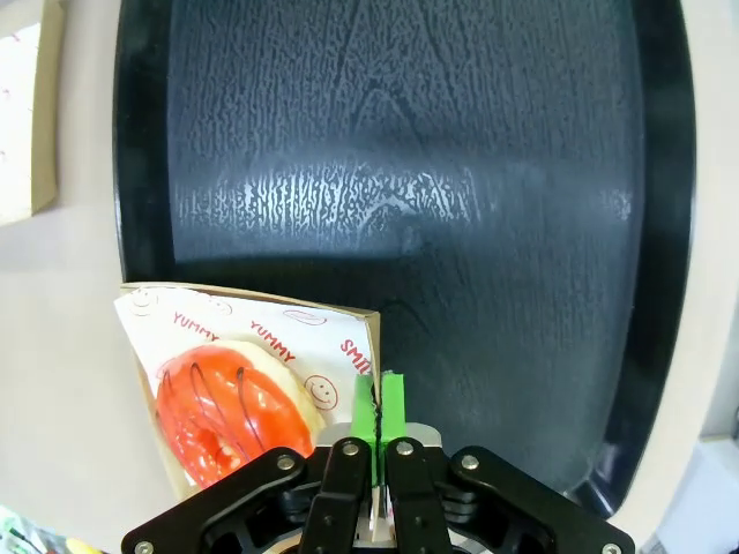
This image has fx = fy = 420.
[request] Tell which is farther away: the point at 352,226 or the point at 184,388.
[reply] The point at 352,226 sits farther back.
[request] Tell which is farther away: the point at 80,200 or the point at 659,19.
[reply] The point at 80,200 sits farther back.
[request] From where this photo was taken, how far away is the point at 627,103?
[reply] Roughly 176mm from the viewpoint.
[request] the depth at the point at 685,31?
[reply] The point at 685,31 sits about 140mm away.
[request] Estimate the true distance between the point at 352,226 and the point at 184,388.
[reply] Best guess: 106mm.
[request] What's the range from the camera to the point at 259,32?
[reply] Roughly 175mm.
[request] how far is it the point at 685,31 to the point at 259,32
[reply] Around 219mm.
